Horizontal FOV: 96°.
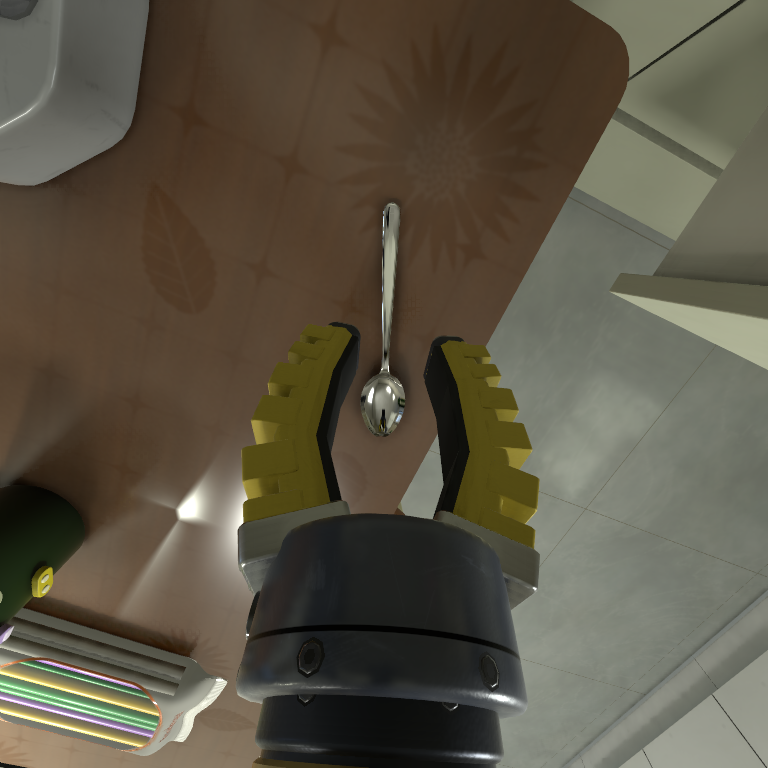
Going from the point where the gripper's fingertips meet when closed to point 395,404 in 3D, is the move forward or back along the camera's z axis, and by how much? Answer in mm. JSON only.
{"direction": "forward", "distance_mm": 104}

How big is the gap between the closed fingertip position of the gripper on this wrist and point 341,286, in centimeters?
10.2

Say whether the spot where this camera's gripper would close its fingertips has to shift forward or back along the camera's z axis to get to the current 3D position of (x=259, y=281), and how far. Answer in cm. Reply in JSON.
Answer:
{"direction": "forward", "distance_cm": 7.9}

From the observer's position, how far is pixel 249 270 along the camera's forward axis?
19.9 cm

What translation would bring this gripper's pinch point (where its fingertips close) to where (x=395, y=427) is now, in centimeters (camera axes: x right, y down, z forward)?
(0.5, 3.1, 10.4)

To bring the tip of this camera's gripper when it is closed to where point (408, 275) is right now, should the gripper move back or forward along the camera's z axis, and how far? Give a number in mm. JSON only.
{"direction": "forward", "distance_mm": 78}

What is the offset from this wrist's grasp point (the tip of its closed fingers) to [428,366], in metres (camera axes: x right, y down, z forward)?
(0.014, -0.005, 0.008)

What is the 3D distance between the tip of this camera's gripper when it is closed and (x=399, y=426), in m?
0.119

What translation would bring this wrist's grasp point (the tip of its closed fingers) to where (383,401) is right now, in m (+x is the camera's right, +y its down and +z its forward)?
(-0.003, 0.014, 0.105)

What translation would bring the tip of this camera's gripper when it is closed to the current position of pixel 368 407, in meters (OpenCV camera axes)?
(-0.013, 0.018, 0.103)

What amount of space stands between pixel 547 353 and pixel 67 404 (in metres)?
1.046

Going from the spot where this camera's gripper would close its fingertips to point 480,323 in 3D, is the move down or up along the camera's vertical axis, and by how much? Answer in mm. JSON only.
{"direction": "up", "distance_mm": 35}

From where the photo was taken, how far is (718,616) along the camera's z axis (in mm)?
1420

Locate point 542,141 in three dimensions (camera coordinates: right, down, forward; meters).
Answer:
(0.082, -0.125, 0.177)

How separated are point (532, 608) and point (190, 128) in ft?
5.755

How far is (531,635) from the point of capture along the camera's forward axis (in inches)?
57.36

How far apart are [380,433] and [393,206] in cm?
13.6

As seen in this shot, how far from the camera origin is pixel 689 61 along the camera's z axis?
363mm

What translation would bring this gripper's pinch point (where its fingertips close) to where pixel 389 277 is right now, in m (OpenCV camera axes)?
(0.000, -0.059, 0.073)

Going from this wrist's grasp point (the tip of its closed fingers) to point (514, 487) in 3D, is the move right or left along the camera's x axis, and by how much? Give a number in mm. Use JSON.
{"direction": "right", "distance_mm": 28}
